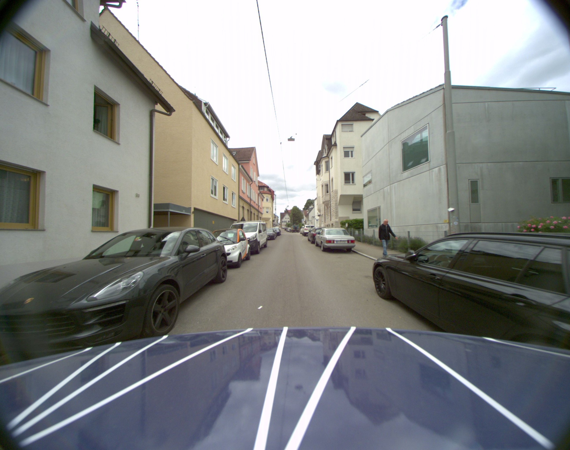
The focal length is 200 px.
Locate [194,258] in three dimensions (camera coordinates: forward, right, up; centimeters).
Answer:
(372, -170, -58)

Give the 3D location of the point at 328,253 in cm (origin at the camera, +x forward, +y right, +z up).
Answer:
(1180, 251, -156)

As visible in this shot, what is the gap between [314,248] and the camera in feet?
46.6

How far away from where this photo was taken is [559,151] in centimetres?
957

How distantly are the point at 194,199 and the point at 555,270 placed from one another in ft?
42.9

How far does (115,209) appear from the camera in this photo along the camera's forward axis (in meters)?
6.47

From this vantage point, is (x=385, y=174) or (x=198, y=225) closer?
(x=198, y=225)

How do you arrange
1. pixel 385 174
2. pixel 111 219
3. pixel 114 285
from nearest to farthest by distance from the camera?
pixel 114 285 → pixel 111 219 → pixel 385 174

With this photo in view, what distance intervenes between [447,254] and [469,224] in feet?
31.4

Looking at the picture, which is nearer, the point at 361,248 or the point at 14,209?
the point at 14,209

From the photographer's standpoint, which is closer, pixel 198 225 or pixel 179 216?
pixel 179 216

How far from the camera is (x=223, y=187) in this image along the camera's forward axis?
55.8 feet

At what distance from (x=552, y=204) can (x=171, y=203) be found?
19.5 m

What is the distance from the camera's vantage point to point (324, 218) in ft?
112

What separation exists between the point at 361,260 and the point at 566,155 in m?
11.0

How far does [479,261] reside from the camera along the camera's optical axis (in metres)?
2.21

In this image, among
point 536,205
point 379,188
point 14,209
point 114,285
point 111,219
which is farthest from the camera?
point 379,188

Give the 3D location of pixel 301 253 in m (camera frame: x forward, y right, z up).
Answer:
(11.95, 0.94, -1.57)

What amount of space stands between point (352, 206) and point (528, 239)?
64.4ft

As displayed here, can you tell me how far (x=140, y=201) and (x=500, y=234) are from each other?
15.9 m

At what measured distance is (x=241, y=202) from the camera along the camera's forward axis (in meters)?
23.3

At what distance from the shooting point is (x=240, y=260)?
317 inches

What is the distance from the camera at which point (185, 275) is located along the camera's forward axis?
3704 millimetres
